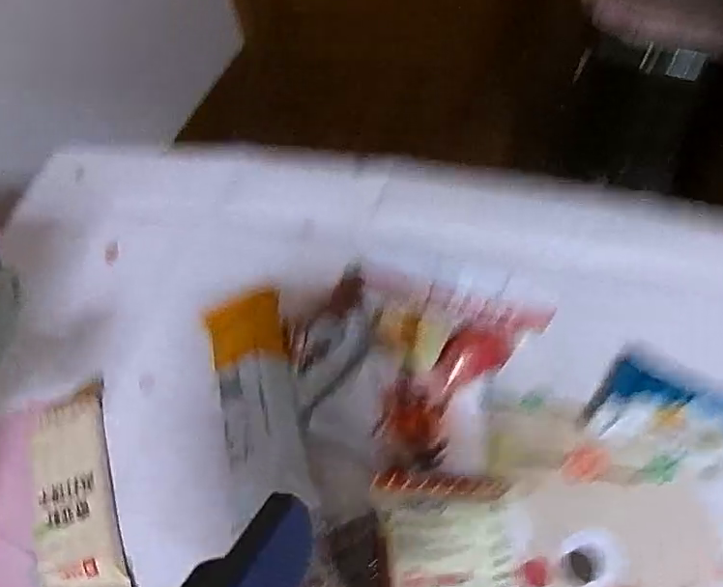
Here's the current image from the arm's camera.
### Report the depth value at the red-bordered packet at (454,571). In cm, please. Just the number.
22.2

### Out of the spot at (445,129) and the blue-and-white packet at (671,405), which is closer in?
blue-and-white packet at (671,405)

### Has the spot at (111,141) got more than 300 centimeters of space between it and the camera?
No.

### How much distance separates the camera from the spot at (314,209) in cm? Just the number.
37.8

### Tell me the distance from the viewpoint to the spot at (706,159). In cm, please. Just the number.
92.5

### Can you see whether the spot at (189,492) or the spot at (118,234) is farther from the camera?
spot at (118,234)

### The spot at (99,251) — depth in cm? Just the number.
40.5

